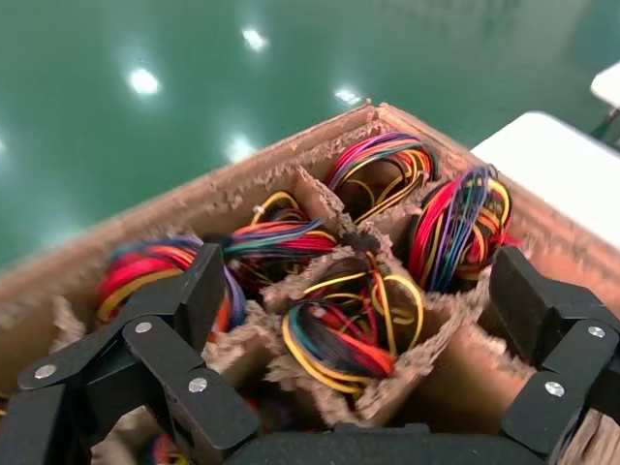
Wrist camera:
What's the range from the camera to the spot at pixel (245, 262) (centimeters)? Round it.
From the lens, the spot at pixel (245, 262) is about 31 cm away.
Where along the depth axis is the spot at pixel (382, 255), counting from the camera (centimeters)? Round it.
The range from the camera to the spot at pixel (382, 255) is 29 cm.
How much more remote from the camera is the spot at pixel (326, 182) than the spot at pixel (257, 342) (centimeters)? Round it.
In this image, the spot at pixel (326, 182) is behind the spot at pixel (257, 342) by roughly 12 cm.
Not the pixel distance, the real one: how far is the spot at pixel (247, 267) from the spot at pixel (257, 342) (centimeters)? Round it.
The straight-line distance between the spot at pixel (247, 267) and the spot at pixel (257, 342) is 7 cm.
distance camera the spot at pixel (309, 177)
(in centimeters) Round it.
In camera coordinates, the spot at pixel (309, 177) has a depth of 34 cm.
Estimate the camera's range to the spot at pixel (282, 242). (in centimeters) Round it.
The scene depth at the spot at pixel (282, 242) is 30 cm.
